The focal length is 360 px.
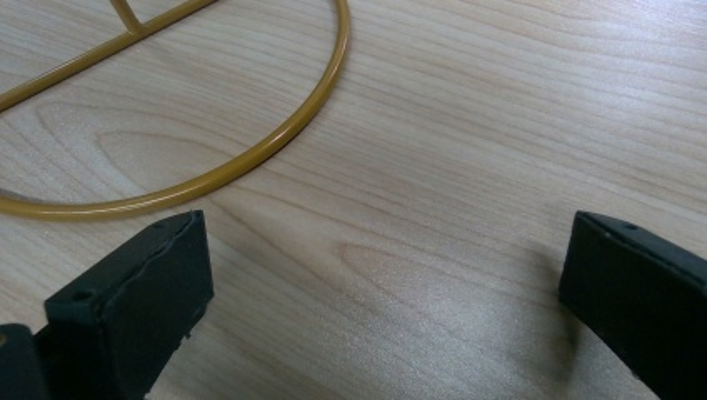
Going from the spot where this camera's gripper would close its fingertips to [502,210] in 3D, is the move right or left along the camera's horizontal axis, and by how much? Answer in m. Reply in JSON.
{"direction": "right", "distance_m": 0.037}

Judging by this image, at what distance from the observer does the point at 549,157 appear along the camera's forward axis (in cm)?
12.1

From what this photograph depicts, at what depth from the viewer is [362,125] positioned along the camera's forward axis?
128 millimetres

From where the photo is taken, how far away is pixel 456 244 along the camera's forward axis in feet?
0.349

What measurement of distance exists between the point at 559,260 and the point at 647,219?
33 mm

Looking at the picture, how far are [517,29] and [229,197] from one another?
13.6cm

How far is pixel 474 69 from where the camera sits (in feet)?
0.463

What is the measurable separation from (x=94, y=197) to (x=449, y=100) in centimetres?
12.6

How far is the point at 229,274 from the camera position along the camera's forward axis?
10.4 cm

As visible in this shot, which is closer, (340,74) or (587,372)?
(587,372)

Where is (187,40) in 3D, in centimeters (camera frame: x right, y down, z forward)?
(-7.0, -6.7, 15.3)

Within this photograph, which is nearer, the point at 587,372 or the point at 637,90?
the point at 587,372

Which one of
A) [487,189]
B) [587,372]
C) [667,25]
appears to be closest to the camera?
[587,372]

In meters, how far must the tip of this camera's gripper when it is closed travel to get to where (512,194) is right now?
0.043

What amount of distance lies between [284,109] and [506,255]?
0.297ft

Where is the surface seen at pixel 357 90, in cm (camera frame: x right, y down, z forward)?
(0.2, -4.1, 13.6)

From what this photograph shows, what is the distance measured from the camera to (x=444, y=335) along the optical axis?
94 mm

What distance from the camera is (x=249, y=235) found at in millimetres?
109

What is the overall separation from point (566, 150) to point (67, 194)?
165mm

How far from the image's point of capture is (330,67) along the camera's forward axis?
0.137m

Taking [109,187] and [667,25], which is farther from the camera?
[667,25]

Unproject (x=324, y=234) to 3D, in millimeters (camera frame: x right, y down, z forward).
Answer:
(-9, 10, 109)

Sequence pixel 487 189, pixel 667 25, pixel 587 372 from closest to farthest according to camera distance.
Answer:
pixel 587 372 → pixel 487 189 → pixel 667 25

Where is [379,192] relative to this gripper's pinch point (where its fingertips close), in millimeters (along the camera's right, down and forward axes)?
(0, -9, 3)

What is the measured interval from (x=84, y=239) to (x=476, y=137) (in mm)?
130

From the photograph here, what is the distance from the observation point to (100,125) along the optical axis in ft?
0.426

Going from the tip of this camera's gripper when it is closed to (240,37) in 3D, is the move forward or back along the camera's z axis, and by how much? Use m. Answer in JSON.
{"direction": "forward", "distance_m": 0.040}
